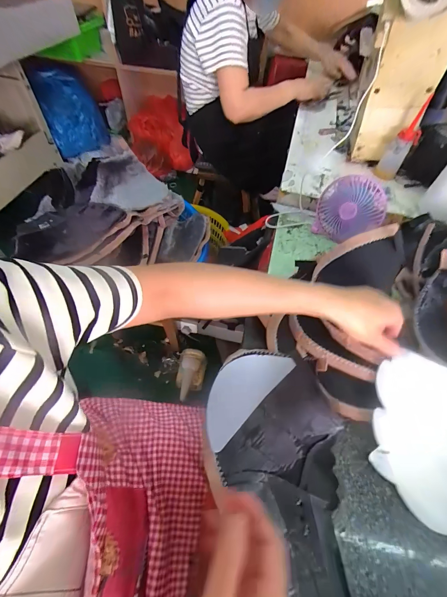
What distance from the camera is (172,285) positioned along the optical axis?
31.8 cm

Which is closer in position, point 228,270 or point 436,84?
point 228,270

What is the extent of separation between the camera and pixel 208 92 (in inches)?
35.04

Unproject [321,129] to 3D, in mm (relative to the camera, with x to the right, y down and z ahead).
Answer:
(302, -521, 839)

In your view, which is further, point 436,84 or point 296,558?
point 436,84

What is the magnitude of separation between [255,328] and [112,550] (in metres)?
0.330

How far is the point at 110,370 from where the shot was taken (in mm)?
1124

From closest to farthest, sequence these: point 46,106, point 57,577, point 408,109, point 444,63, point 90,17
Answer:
point 57,577 < point 444,63 < point 408,109 < point 90,17 < point 46,106

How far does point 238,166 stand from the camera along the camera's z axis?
48.72 inches

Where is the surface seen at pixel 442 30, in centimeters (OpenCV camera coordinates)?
(40.1, -48.9, 49.8)

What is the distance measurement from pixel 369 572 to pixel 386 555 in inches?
1.03

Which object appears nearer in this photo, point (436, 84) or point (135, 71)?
point (436, 84)

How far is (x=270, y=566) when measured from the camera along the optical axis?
0.200 metres

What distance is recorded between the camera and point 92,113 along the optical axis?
1.454m

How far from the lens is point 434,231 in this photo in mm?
502

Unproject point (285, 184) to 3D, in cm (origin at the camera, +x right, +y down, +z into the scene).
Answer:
(15.2, -28.1, 67.1)

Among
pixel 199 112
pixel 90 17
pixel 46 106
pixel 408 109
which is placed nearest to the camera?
pixel 408 109

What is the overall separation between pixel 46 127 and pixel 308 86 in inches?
49.37

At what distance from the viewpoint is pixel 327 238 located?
0.610 metres

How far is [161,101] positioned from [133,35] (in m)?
0.370

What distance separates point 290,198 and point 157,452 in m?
0.600

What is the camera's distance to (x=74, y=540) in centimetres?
22.4

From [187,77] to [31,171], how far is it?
92.2 cm
